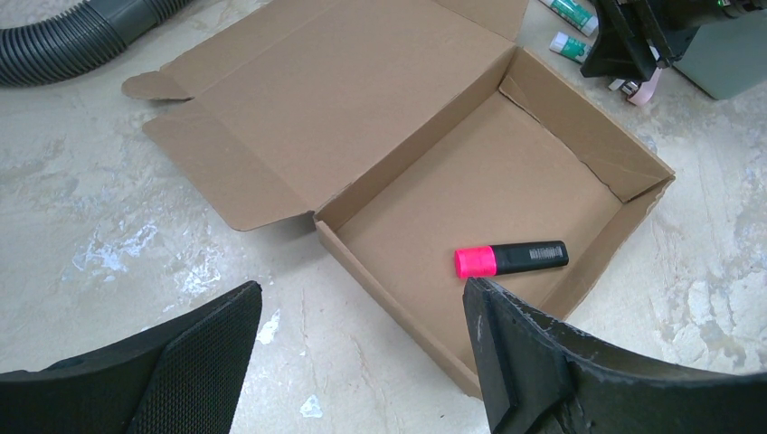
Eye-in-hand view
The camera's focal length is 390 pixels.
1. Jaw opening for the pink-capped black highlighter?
~2.6 centimetres
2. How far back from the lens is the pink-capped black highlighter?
~34.3 centimetres
